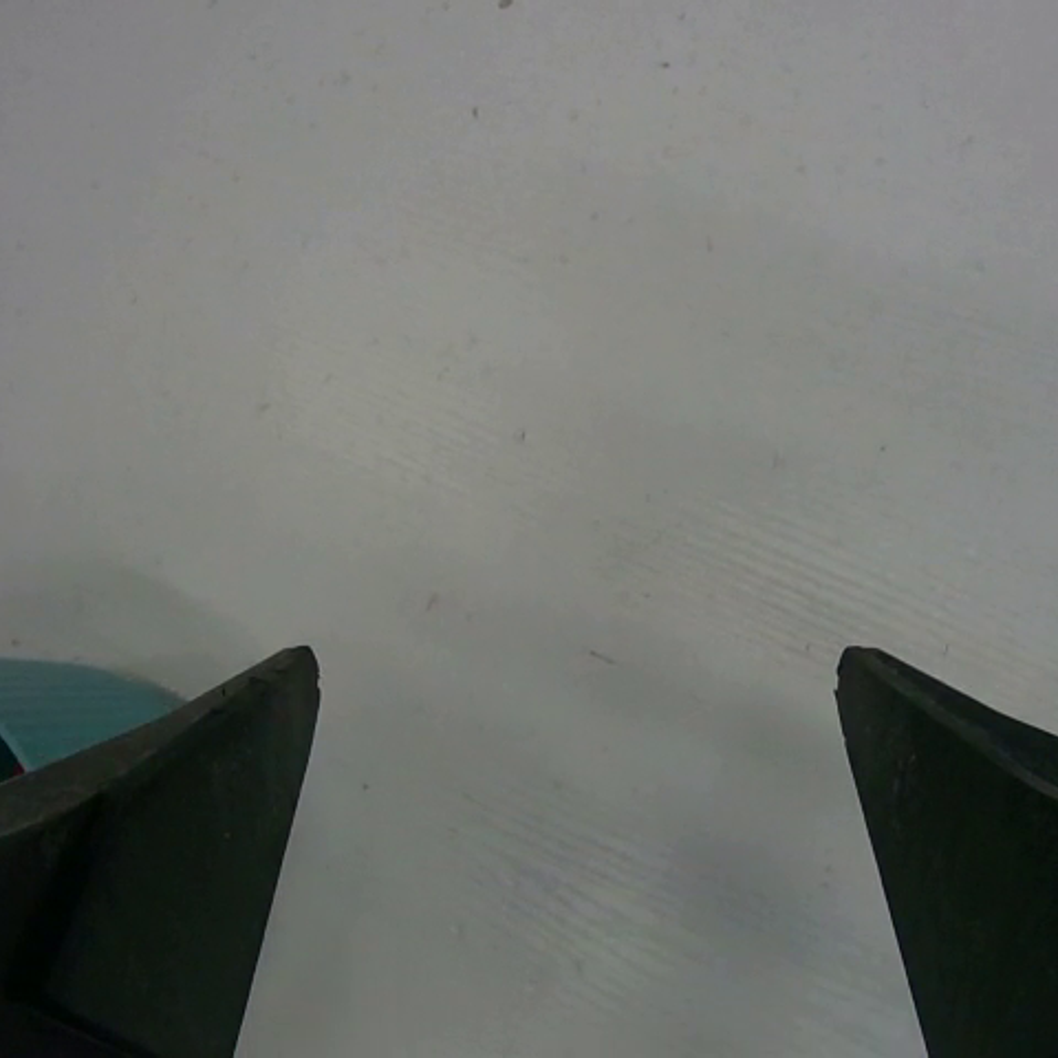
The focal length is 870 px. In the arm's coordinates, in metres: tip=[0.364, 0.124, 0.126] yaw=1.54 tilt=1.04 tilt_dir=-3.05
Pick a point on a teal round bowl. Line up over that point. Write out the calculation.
Teal round bowl: at (23, 702)
Where the gripper would land: (661, 683)
Offset right in the image ≈ -0.168 m
Offset up in the image ≈ -0.005 m
Image right, in the arm's axes = (cos(yaw), sin(yaw)) = (cos(1.54), sin(1.54)) = (0.031, 1.000)
Image up, in the arm's axes = (-sin(yaw), cos(yaw)) = (-1.000, 0.031)
Move = offset right × image right + offset up × image up = -0.168 × (0.031, 1.000) + (-0.005) × (-1.000, 0.031) = (0.000, -0.168) m
New position = tip + move = (0.364, 0.124) + (0.000, -0.168) = (0.364, -0.044) m
Length of the move = √(0.000² + (-0.168)²) = 0.168 m
Lined up before the move (within 0.02 m)? 0.168 ≥ 0.02, so no
